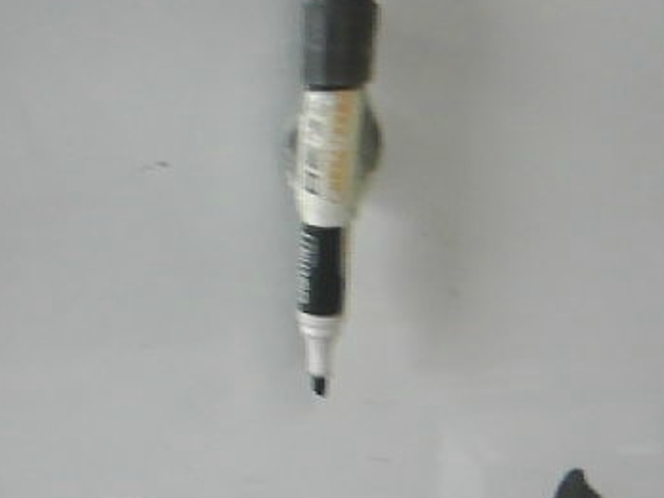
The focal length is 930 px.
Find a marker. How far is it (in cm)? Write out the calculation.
Pixel: (338, 132)
Edges: (295, 167), (367, 173)
Size in pixels = √((367 − 295)² + (173 − 167)²) = 72 px
True size ≈ 2.1 cm
Depth = focal length × true size ÷ size in pixels = 930 × 2.1 ÷ 72 = 27.1 cm
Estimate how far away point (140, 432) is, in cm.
33.0
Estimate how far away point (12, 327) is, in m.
0.310
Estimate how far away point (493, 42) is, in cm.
27.3
